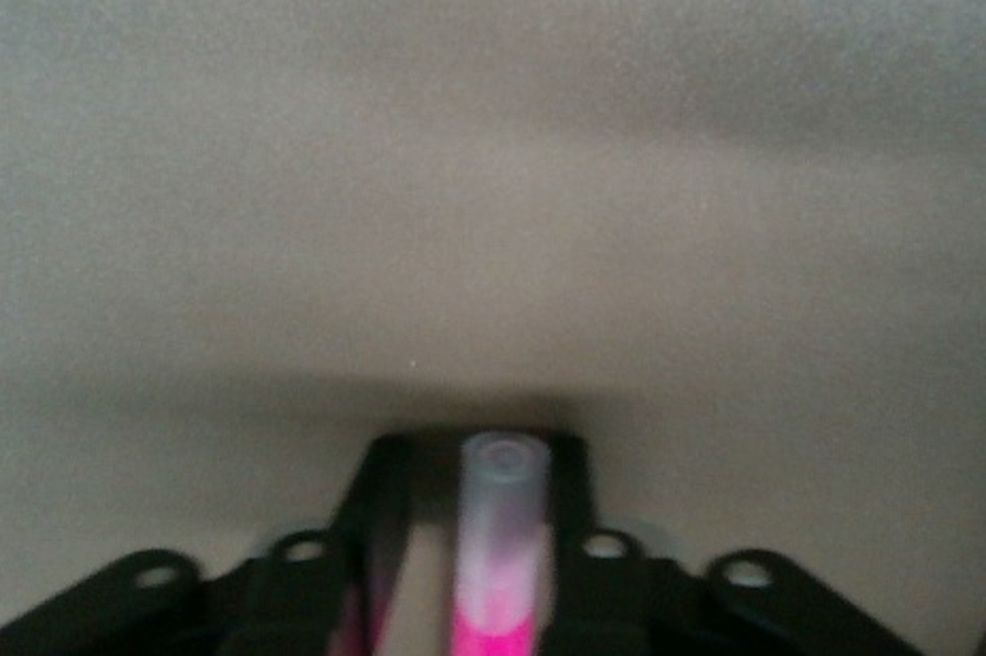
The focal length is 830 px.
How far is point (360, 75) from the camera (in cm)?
12.6
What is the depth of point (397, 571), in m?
0.146
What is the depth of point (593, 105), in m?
0.128
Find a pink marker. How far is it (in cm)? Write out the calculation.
Pixel: (505, 467)
Endpoints: (457, 570), (538, 575)
Size in pixels = sqrt((538 - 457)^2 + (575 - 570)^2) = 81 px
Real size: about 1.5 cm
Depth = focal length * real size / size in pixels = 830 * 1.5 / 81 = 15.4 cm
